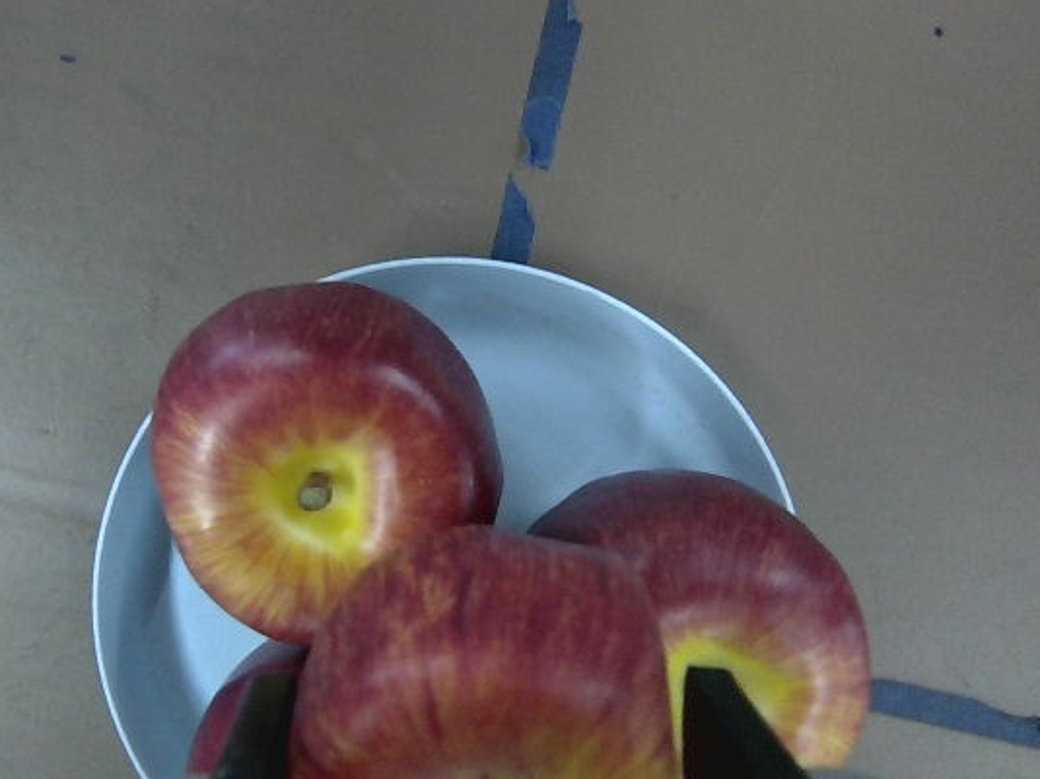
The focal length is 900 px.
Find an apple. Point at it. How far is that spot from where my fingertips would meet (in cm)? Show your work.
Where the fingertips would meet: pixel (488, 714), depth ≈ 16.0 cm
Apple: pixel (325, 434), depth ≈ 17.7 cm
Ahead = object depth - fingertip depth = 17.7 - 16.0 = 1.7 cm
Right of the fingertips ≈ -3.1 cm
Down from the fingertips ≈ -4.9 cm
Distance = √(ahead² + right² + down²) = √(1.7² + (-3.1)² + (-4.9)²) = 6.0 cm
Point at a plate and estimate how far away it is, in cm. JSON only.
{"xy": [597, 395], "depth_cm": 23.8}
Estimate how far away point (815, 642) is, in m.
0.18
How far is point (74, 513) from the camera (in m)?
0.25
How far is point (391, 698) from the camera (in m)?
0.12
